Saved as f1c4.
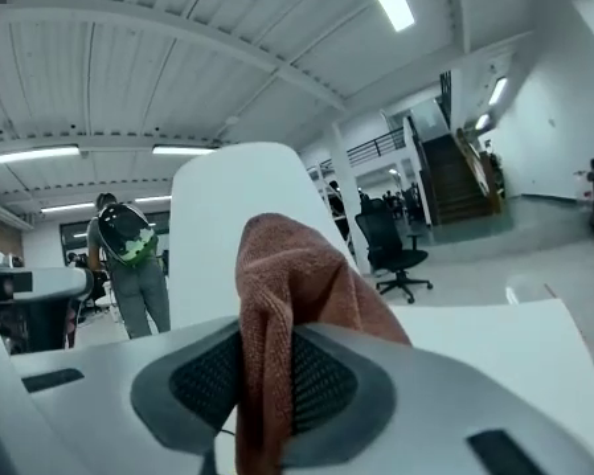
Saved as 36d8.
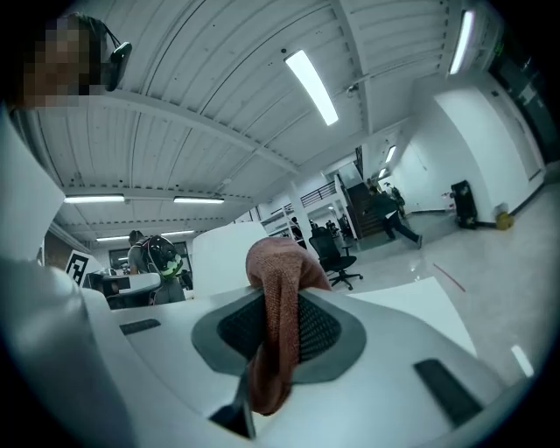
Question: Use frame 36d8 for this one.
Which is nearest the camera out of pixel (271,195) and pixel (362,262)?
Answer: I'd say pixel (362,262).

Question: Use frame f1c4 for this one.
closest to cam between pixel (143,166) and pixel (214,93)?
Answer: Pixel (214,93) is closer.

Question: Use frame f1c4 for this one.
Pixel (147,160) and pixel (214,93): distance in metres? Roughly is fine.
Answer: Straight line: 2.1 m.

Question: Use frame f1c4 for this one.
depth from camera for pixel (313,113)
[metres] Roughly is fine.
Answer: 3.1 m from the camera.

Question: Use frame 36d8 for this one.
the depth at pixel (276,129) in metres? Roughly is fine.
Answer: It's roughly 2.0 m from the lens.

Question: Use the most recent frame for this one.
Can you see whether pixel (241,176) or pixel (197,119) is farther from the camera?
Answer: My answer is pixel (241,176).

